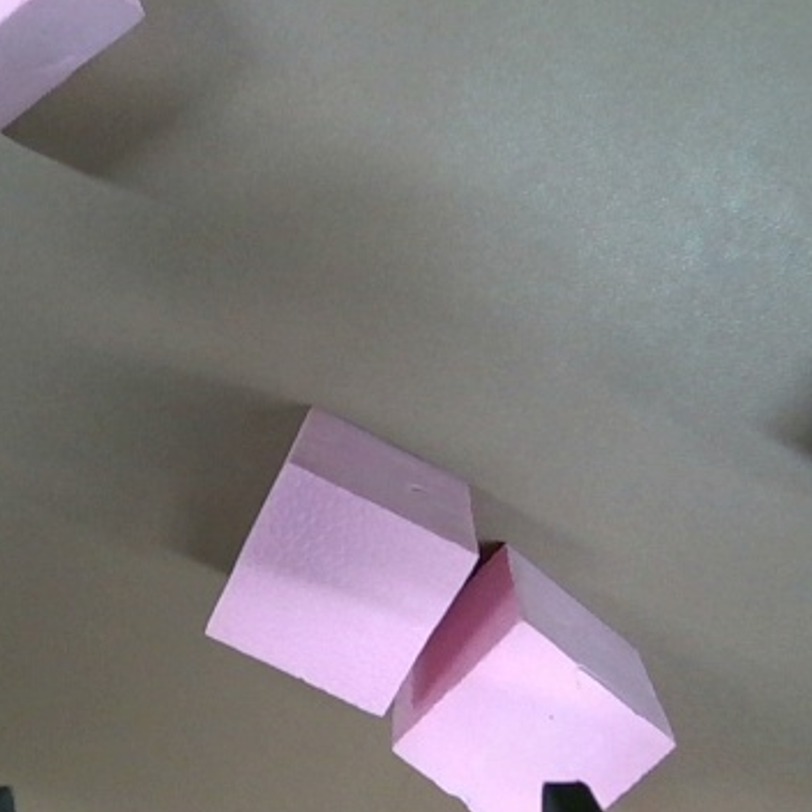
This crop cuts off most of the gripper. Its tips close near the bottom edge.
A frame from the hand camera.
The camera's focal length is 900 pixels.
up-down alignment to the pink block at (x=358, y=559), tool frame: up by 2.5 cm
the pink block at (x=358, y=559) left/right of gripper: right
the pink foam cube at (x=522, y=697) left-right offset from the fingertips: right by 6.5 cm
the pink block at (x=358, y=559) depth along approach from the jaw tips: 8.8 cm
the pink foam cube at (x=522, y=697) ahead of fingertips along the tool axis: 9.4 cm
